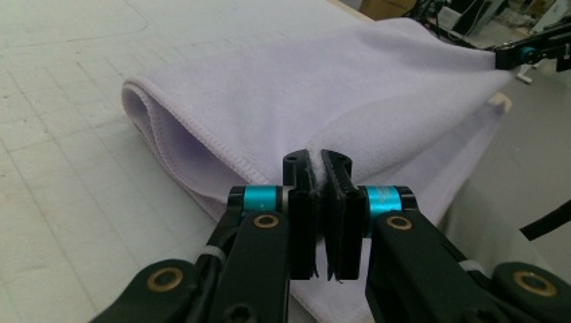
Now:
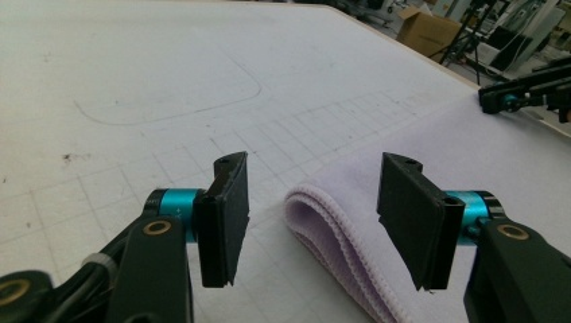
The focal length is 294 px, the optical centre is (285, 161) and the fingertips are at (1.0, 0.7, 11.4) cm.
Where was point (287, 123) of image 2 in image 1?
[165, 53]
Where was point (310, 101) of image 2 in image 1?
[197, 37]
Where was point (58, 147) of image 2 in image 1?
out of view
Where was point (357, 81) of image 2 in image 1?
[257, 23]
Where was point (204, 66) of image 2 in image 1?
[89, 4]
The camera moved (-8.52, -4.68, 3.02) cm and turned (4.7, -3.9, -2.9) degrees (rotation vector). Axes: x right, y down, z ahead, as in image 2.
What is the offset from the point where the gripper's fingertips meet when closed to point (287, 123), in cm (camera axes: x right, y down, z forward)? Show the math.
Same point in image 1: (165, 53)
Lens distortion: small
Corrected for the turn = (165, 53) rotated by (-4.7, 3.9, 2.9) degrees = (195, 77)
Parallax in x = 195 - 287 = -92 px
Pixels from centre = 195 - 285 = -90 px
Depth = (focal length * move right - pixels from centre * move ahead) / parallax = (294 * (-8.52) - (-90) * 3.02) / (-92) = (-2504.88 - (-271.8)) / (-92) = -2233.08 / (-92) = 24.3 cm
Right of the camera = (x - centre x) * depth / focal length = (287 - 285) * 24.3 / 294 = 0.2 cm
Down from the camera = (y - centre y) * depth / focal length = (123 - 161) * 24.3 / 294 = -3.1 cm
Offset = (right, down, depth) - fingertips = (0.2, -3.1, 24.3) - (1.0, 0.7, 11.4) = (-0.8, -3.8, 12.9) cm
Would closing now pinch that exact spot? no
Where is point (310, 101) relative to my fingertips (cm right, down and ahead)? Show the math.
Same point in image 1: (197, 37)
Lens distortion: small
Corrected for the turn = (197, 37) rotated by (-4.7, 3.9, 2.9) degrees = (226, 63)
Parallax in x = 226 - 310 = -84 px
Pixels from centre = 226 - 285 = -59 px
Depth = (focal length * move right - pixels from centre * move ahead) / parallax = (294 * (-8.52) - (-59) * 3.02) / (-84) = (-2504.88 - (-178.18)) / (-84) = -2326.7 / (-84) = 27.7 cm
Right of the camera = (x - centre x) * depth / focal length = (310 - 285) * 27.7 / 294 = 2.4 cm
Down from the camera = (y - centre y) * depth / focal length = (101 - 161) * 27.7 / 294 = -5.7 cm
Offset = (right, down, depth) - fingertips = (2.4, -5.7, 27.7) - (1.0, 0.7, 11.4) = (1.4, -6.4, 16.3) cm
Would closing now pinch that exact spot? no
